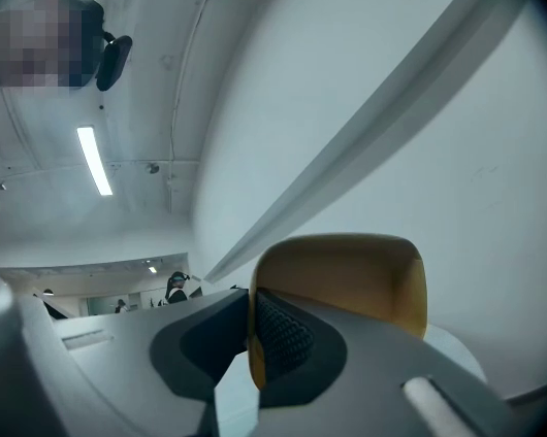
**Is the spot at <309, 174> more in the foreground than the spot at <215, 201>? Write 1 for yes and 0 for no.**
1

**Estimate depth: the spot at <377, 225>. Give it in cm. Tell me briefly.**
Its depth is about 61.3 centimetres.

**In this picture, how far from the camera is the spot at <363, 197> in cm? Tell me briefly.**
The depth is 64.7 centimetres.

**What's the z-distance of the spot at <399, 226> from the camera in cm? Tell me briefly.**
53.8 centimetres, roughly.

